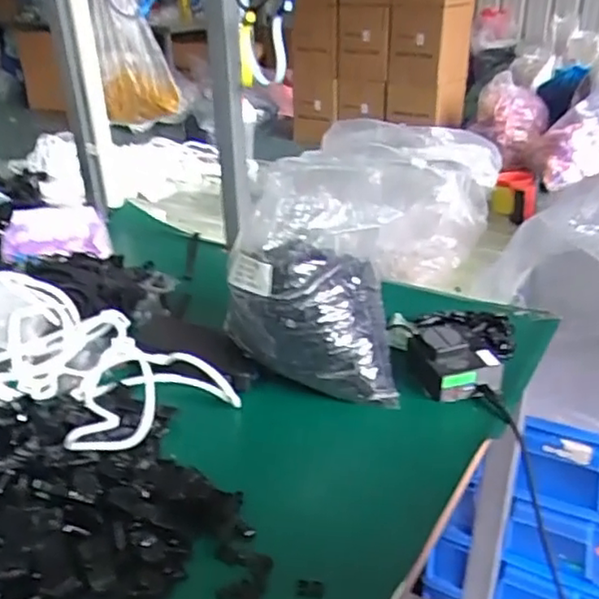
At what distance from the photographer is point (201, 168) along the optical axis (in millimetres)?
1708

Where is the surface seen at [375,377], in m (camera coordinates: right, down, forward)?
(0.074, 0.076, 0.625)

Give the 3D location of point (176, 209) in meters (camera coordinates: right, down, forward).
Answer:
(-0.262, -0.192, 1.402)

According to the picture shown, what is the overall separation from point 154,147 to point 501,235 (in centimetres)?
96.7

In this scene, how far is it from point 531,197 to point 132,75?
0.757m

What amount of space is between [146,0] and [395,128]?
0.459 m

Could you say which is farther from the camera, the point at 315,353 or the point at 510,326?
the point at 510,326

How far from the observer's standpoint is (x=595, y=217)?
85.5 cm

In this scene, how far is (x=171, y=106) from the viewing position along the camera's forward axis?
106.2 cm

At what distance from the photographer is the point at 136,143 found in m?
1.735

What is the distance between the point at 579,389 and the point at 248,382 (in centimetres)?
57.1

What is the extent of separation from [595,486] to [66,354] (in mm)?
720

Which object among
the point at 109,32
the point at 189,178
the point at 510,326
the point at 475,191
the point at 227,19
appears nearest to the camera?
the point at 510,326

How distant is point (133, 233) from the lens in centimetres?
113.0

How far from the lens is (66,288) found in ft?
2.450

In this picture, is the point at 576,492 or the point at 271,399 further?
the point at 576,492

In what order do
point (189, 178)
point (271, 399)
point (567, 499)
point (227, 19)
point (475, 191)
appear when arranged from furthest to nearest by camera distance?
point (189, 178) > point (475, 191) > point (567, 499) > point (227, 19) > point (271, 399)

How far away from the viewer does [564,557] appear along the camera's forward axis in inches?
39.24

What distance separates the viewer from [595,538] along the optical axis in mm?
938

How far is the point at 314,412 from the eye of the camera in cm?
63.5

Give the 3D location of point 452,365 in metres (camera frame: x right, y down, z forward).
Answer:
(0.152, 0.065, 0.639)

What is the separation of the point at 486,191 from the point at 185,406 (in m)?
0.787

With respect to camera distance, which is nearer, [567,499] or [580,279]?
[567,499]
